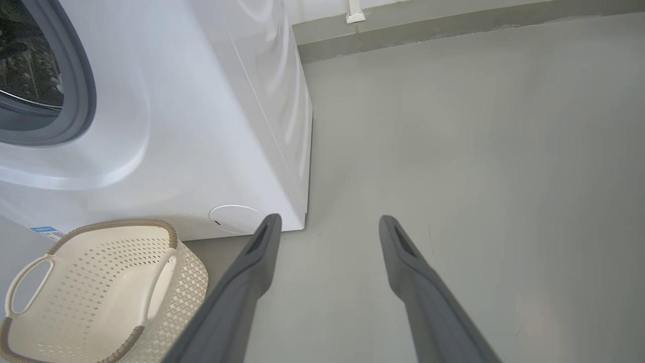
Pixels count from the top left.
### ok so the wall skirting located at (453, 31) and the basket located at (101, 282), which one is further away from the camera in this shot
wall skirting

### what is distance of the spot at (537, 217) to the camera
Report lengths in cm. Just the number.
40.5

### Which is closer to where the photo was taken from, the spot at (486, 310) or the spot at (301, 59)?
spot at (486, 310)

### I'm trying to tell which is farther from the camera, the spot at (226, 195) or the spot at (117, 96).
spot at (226, 195)

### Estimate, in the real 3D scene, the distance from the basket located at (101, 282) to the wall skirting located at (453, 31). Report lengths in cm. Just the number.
126.8

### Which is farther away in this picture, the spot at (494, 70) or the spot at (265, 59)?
spot at (494, 70)

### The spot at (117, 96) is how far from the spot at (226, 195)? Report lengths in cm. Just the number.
18.3

